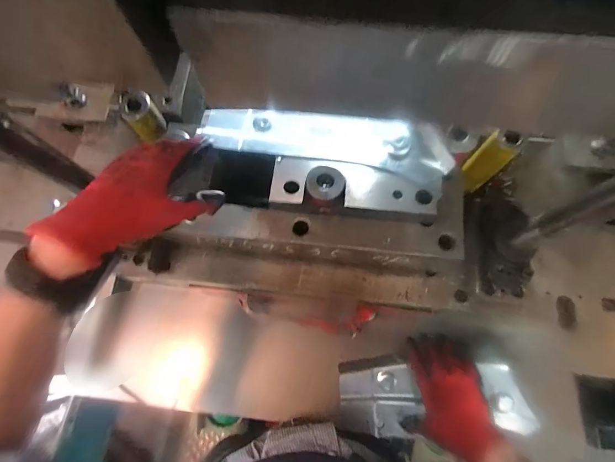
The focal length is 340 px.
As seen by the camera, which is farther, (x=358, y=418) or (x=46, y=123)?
(x=46, y=123)

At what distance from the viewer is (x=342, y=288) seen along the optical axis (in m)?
0.515

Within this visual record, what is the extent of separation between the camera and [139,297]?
65.0 cm

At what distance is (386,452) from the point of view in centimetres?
61.7

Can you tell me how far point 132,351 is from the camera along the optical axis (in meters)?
0.632

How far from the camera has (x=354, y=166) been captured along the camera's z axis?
0.417m

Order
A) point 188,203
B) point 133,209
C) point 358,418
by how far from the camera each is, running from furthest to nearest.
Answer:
point 358,418 → point 188,203 → point 133,209

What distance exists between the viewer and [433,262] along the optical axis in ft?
1.681

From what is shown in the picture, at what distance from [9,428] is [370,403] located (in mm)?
460

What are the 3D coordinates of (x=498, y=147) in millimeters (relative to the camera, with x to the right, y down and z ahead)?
(235, -102, 415)

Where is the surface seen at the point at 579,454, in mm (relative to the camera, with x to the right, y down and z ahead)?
(834, 684, 1036)

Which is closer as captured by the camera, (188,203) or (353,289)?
(188,203)

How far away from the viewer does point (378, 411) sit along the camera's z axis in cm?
55.1

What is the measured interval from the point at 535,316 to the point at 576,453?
0.787 metres

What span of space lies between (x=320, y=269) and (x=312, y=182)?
167 millimetres

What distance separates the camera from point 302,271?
51.1 cm

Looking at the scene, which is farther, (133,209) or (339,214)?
(339,214)

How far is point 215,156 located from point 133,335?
40.6 cm

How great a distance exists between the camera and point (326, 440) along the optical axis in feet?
1.485

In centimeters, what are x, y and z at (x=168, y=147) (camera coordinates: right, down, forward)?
(-14.1, -8.4, 34.3)

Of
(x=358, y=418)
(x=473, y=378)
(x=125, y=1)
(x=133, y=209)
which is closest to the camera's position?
(x=125, y=1)

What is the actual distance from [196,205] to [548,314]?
63.6cm

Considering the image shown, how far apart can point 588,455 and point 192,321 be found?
125.1cm
